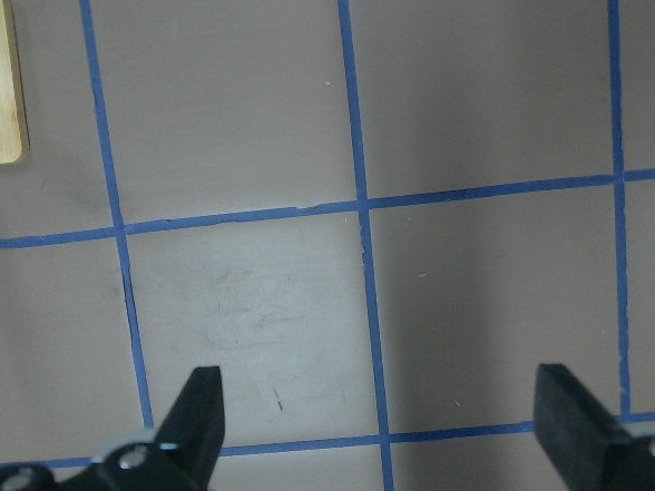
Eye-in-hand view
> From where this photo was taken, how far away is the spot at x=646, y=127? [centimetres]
It's 47.3cm away.
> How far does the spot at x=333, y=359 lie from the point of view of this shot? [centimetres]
Approximately 52.1cm.
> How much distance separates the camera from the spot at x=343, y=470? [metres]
0.536m or so.
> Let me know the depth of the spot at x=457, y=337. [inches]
Its depth is about 20.1in.
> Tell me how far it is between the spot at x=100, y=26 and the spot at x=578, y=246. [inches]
roughly 19.5in
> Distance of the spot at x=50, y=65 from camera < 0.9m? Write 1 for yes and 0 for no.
1
